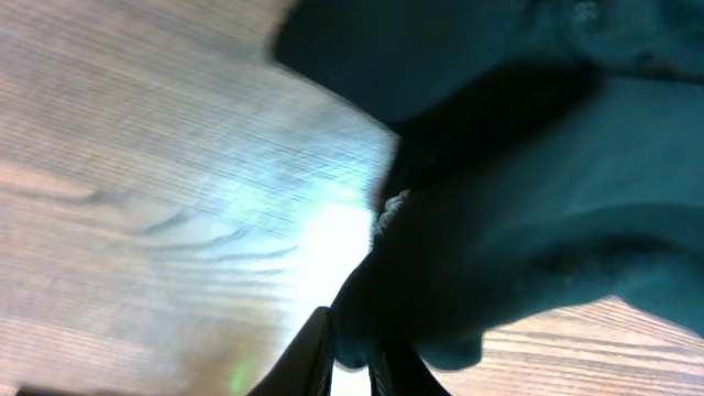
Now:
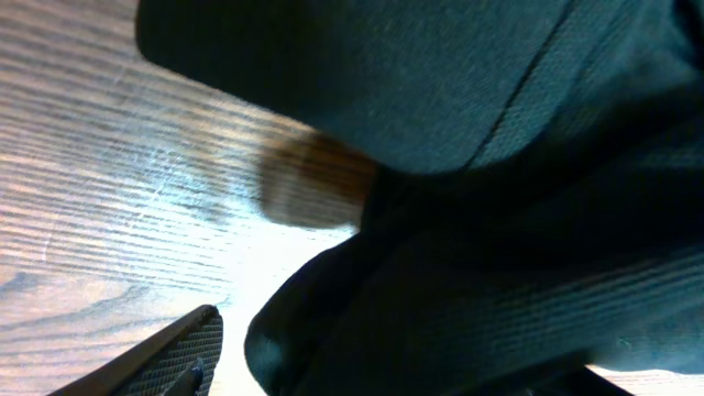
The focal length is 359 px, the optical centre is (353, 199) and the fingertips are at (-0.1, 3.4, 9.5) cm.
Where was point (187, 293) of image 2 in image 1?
[272, 239]
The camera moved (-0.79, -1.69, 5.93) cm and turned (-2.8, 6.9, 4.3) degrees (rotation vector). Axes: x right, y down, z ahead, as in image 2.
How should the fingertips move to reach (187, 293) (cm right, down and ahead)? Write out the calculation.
Match in image 1: (272, 239)
Lens distortion: small
With the camera's turn undone = (272, 239) rotated by (2.8, -6.9, -4.3) degrees = (228, 230)
Parallax in y = 230 - 293 = -63 px
Pixels from centre = 230 - 199 = 31 px
Depth = (focal length * move down - pixels from centre * move ahead) / parallax = (359 * (-1.69) - 31 * 5.93) / (-63) = (-606.71 - 183.83) / (-63) = -790.54 / (-63) = 12.5 cm
Right of the camera = (x - centre x) * depth / focal length = (187 - 353) * 12.5 / 359 = -5.8 cm
Down from the camera = (y - centre y) * depth / focal length = (293 - 199) * 12.5 / 359 = 3.3 cm
Offset = (right, down, depth) - fingertips = (-5.8, 3.3, 12.5) - (-0.1, 3.4, 9.5) = (-5.7, -0.1, 3.0) cm
Would the fingertips close on that exact spot? no
